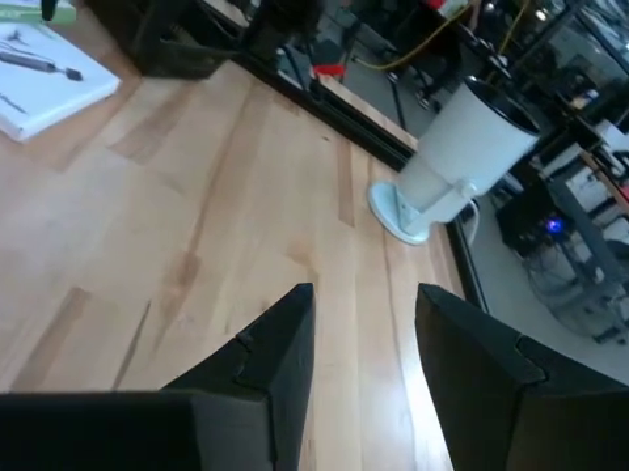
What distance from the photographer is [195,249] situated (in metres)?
0.335

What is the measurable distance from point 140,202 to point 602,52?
552.7cm

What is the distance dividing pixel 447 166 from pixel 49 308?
0.398 meters

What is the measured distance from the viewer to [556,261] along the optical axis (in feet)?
11.391

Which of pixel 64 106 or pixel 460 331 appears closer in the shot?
pixel 460 331

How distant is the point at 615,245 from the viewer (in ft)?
10.149

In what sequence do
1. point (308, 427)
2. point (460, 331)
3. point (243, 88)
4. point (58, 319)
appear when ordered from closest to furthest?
1. point (460, 331)
2. point (58, 319)
3. point (308, 427)
4. point (243, 88)

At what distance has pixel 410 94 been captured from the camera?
13.311 ft

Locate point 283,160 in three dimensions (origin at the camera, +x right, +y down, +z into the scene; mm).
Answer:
(-34, -86, 490)

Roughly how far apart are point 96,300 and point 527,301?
3053mm

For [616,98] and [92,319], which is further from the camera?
[616,98]

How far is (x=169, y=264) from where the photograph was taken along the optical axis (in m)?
0.311

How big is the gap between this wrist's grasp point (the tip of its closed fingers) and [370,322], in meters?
0.304

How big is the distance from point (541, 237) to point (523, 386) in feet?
11.907

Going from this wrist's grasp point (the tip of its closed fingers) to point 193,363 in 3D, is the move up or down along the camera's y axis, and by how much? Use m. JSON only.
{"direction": "down", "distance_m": 0.063}

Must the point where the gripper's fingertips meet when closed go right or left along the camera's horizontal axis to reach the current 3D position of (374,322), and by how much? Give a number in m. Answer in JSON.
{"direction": "right", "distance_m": 0.042}

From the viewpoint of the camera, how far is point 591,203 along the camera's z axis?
360.6 cm

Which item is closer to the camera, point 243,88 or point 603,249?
point 243,88

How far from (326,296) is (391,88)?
373.9 centimetres

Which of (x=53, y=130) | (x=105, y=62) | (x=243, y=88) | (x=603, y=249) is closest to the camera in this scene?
(x=53, y=130)

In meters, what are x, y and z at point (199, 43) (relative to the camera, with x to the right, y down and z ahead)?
(-0.133, -0.225, 0.502)

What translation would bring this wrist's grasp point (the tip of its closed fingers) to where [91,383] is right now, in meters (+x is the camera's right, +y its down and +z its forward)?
(-0.135, 0.062, 0.125)

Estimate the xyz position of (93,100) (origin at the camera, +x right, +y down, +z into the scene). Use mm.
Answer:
(-183, -113, 361)

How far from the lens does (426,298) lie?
0.098m

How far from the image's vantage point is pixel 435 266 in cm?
55.0

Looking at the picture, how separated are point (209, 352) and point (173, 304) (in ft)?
0.134

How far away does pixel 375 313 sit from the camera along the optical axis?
1.368 feet
